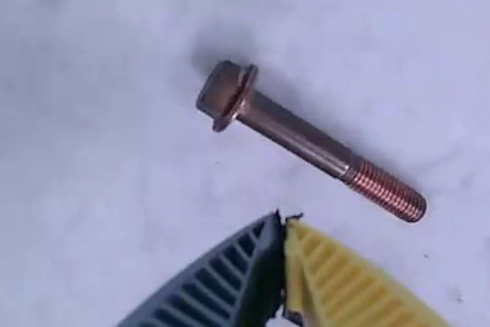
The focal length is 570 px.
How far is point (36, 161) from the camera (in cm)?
17.4
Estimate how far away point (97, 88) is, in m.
0.165
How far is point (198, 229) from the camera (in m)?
0.185
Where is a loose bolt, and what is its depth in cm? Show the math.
Location: (304, 141)
Edge pixels: (205, 84), (391, 172)
Size in the image = √((391 - 205)² + (172 - 84)²) = 206 px
Physical size ≈ 6.2 cm
Distance from the camera = focal length × physical size / size in the image = 570 × 6.2 / 206 = 17.2 cm
